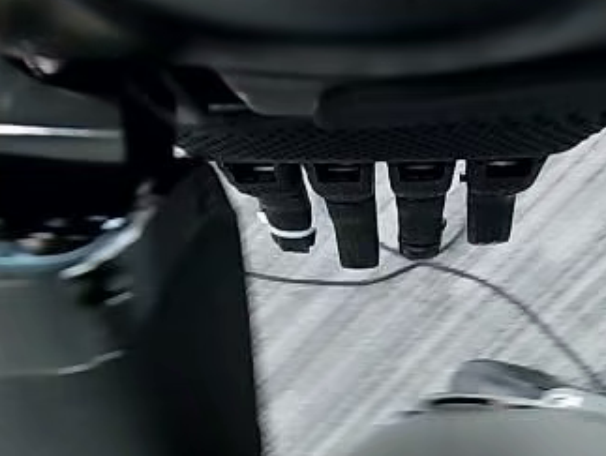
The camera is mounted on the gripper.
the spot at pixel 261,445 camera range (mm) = 75
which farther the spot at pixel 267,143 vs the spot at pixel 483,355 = spot at pixel 483,355
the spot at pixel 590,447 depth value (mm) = 88
